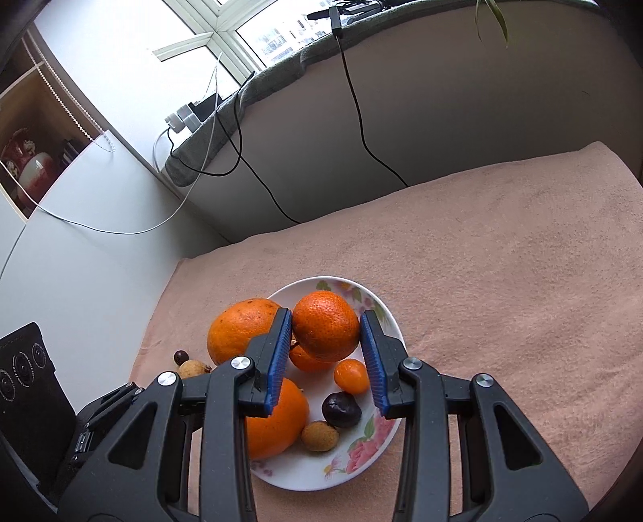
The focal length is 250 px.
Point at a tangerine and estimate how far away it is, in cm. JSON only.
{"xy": [325, 325], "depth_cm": 10.7}
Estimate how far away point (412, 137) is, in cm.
32.8
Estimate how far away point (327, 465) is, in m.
0.118
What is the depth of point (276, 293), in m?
0.231
